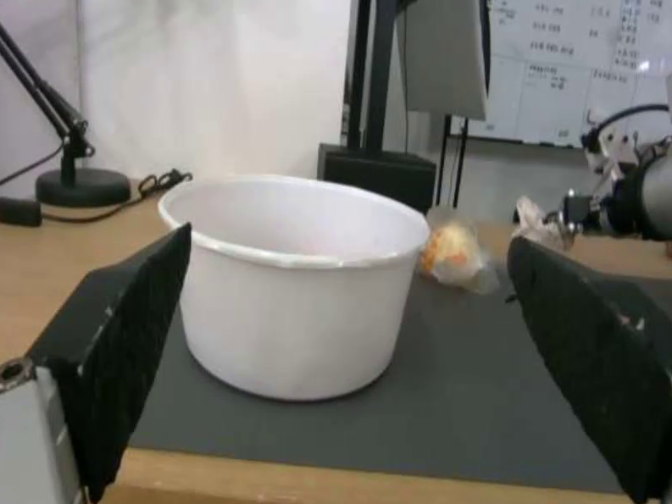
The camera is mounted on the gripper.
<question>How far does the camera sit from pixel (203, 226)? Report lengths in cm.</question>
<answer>38.6 centimeters</answer>
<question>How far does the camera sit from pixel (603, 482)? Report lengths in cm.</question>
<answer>27.6 centimeters</answer>
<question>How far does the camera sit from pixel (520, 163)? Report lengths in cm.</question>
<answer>309.6 centimeters</answer>
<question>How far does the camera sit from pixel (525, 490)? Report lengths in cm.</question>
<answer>26.3 centimeters</answer>
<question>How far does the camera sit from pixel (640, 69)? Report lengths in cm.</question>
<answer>278.2 centimeters</answer>
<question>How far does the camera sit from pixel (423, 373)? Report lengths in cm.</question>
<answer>35.5 centimeters</answer>
